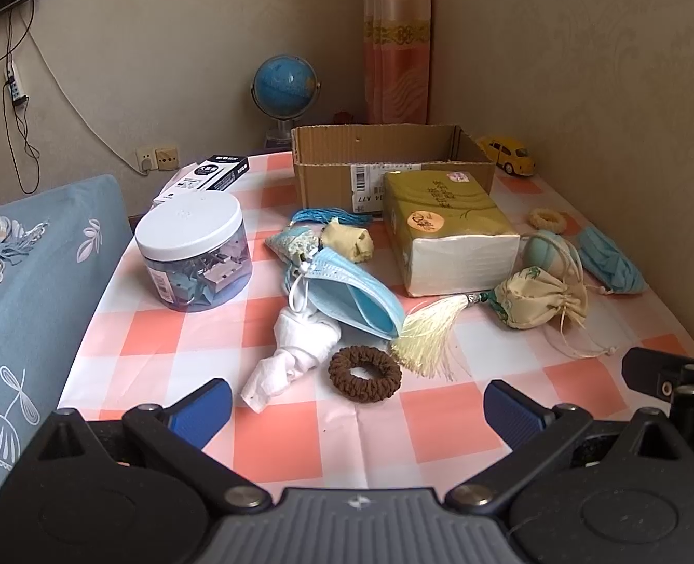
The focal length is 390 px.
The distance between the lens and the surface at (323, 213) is 413 mm.
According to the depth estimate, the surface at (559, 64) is 428 mm from the camera.
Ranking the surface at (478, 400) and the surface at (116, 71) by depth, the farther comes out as the surface at (116, 71).
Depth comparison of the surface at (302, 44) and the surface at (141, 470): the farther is the surface at (302, 44).
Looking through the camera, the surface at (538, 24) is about 443 mm away.
